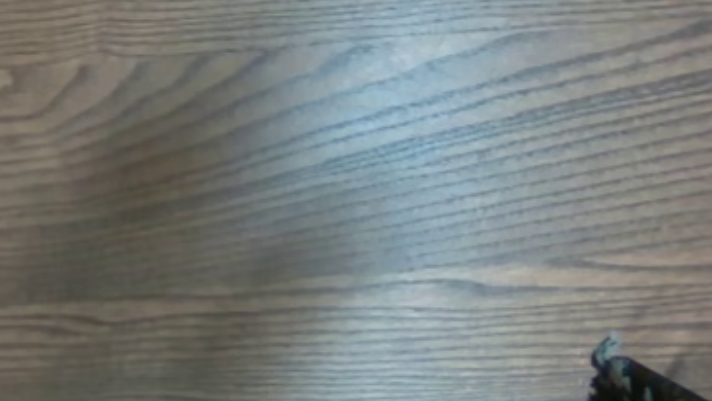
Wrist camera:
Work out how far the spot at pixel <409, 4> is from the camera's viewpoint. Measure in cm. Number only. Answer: 32.5
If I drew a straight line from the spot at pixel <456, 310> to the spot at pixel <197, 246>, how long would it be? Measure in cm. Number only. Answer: 13.9
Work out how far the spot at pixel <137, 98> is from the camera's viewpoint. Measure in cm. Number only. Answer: 31.5
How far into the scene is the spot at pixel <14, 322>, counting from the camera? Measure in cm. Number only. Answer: 31.7
